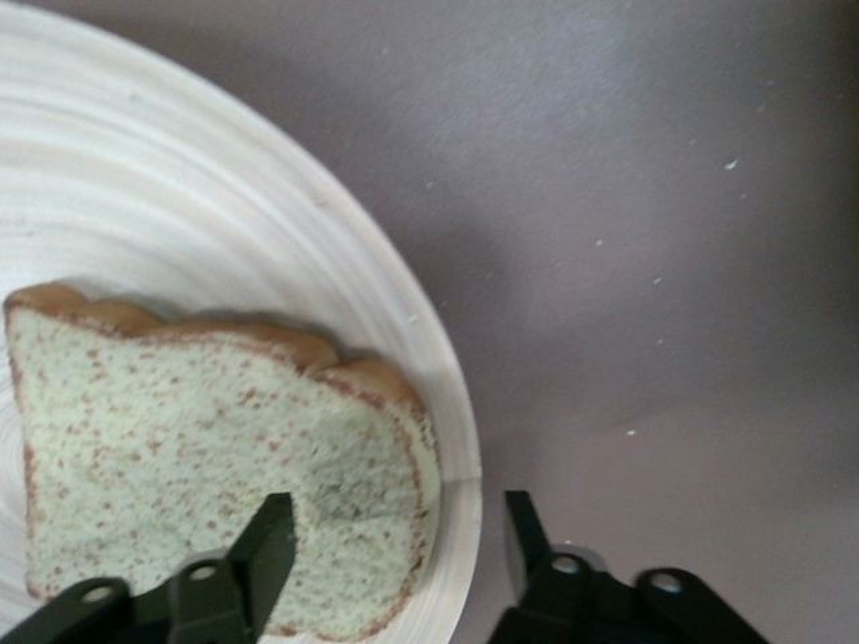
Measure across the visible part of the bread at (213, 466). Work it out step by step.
Real size ≈ 13.5 cm
Endpoints: (24, 437), (438, 501)
Size in pixels = sqrt((438 - 24)^2 + (501 - 437)^2) = 419 px
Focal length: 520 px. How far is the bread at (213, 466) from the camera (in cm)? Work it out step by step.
Distance from the camera = focal length * real size / size in pixels = 520 * 13.5 / 419 = 16.8 cm
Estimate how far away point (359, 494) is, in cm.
15.9
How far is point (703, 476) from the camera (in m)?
0.21
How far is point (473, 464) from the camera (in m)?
0.16
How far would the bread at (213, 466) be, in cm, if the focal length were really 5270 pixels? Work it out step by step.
Distance from the camera = focal length * real size / size in pixels = 5270 * 13.5 / 419 = 169.8 cm
